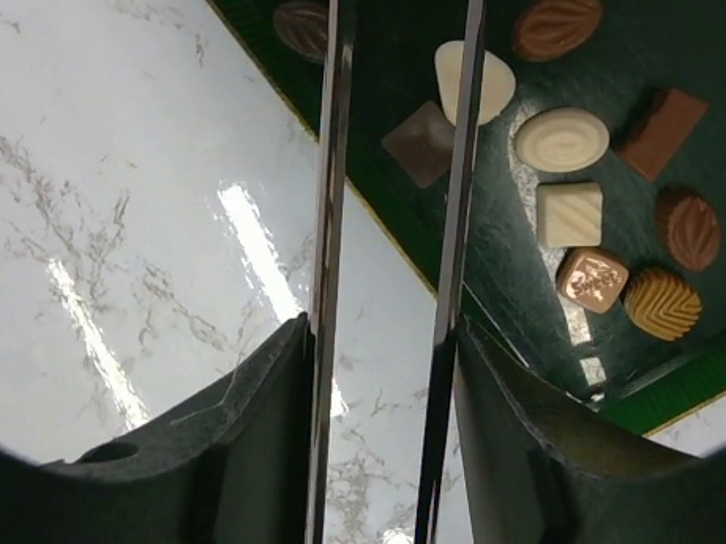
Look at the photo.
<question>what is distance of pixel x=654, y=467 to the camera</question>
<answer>6.4cm</answer>
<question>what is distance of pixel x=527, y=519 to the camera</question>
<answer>6.9cm</answer>
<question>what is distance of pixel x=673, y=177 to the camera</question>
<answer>25.8cm</answer>
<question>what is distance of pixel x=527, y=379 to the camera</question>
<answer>10.2cm</answer>
